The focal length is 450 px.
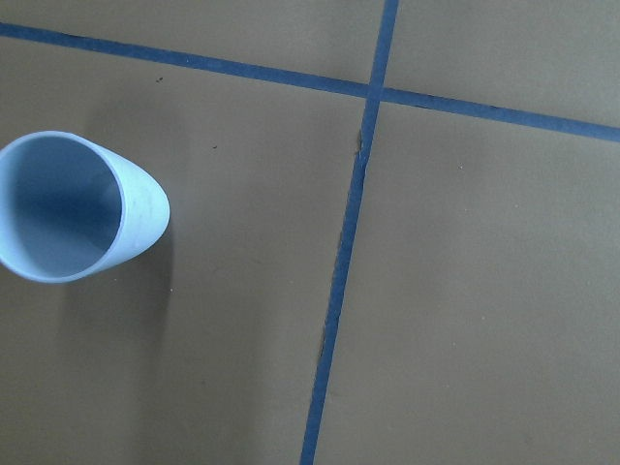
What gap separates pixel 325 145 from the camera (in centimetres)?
33.3

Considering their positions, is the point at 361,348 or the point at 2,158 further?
the point at 361,348

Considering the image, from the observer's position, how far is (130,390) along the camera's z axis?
1.112ft

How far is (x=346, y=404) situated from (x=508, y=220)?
0.598 feet

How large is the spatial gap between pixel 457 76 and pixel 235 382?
0.923 ft

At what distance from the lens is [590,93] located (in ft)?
1.08

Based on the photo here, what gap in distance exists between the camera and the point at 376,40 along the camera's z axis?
330 millimetres

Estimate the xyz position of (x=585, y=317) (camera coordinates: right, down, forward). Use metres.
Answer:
(0.203, 0.064, 0.331)

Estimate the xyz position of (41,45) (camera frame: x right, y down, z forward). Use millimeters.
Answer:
(-203, -140, 336)

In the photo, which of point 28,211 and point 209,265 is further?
point 209,265

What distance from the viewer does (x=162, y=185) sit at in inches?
13.24

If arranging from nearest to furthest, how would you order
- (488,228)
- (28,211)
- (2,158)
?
(2,158) < (28,211) < (488,228)

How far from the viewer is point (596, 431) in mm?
332

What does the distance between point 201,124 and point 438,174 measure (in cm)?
18.0

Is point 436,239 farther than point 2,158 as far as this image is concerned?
Yes

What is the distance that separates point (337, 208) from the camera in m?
0.33

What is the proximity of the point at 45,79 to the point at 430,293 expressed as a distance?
0.33 metres

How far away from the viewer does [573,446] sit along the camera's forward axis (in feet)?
1.09

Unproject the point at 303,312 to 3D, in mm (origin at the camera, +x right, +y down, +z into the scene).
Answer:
(-6, 61, 335)

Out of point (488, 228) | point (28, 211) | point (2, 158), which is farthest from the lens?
point (488, 228)

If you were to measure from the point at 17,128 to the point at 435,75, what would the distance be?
31.6 centimetres

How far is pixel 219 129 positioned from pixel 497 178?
0.686 feet

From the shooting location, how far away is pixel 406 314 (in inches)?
13.13
